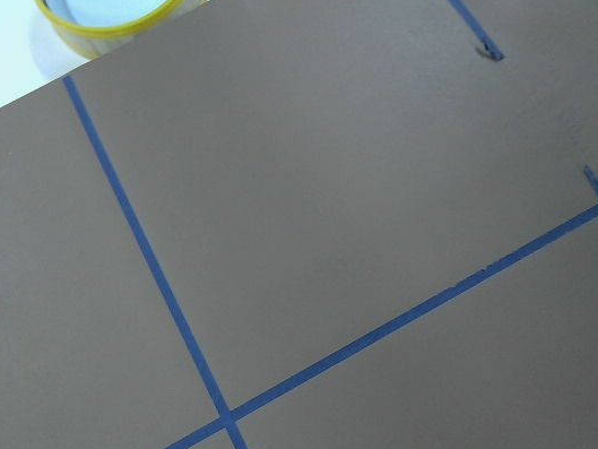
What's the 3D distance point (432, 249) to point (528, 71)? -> 218 mm
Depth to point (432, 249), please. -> 497 mm
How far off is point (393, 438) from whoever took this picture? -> 449 mm
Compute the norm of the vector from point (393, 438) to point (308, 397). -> 81 mm
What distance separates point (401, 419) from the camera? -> 453 mm
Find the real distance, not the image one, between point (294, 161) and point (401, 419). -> 262 mm
